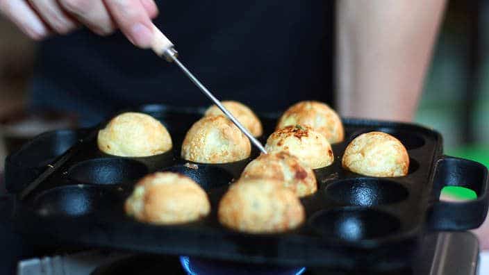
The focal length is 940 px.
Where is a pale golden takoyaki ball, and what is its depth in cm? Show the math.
Pixel: (260, 207)
Opposite edges: (219, 204), (303, 210)
Size in the image = sqrt((303 - 219)^2 + (210 - 204)^2) = 84 px
Real size: about 4.0 cm
Depth = focal length * real size / size in the image = 940 * 4.0 / 84 = 44.8 cm
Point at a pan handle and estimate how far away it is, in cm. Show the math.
Pixel: (458, 208)
Opposite edges: (453, 230), (465, 159)
Size in the image = sqrt((465 - 453)^2 + (230 - 159)^2) = 72 px
Real size: about 3.6 cm
Depth = focal length * real size / size in the image = 940 * 3.6 / 72 = 47.0 cm
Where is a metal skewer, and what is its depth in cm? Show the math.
Pixel: (172, 57)
Opposite edges: (154, 26), (265, 153)
Size in the image = sqrt((265 - 154)^2 + (153 - 26)^2) = 169 px
Real size: about 9.5 cm
Depth = focal length * real size / size in the image = 940 * 9.5 / 169 = 52.8 cm
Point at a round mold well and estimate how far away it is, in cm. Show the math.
Pixel: (354, 223)
Opposite edges: (309, 223), (400, 225)
Size in the image = sqrt((400 - 309)^2 + (225 - 223)^2) = 91 px
Real size: about 4.6 cm
Depth = focal length * real size / size in the image = 940 * 4.6 / 91 = 47.5 cm
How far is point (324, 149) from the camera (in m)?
0.54
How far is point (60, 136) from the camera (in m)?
0.59
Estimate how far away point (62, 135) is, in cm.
59.4
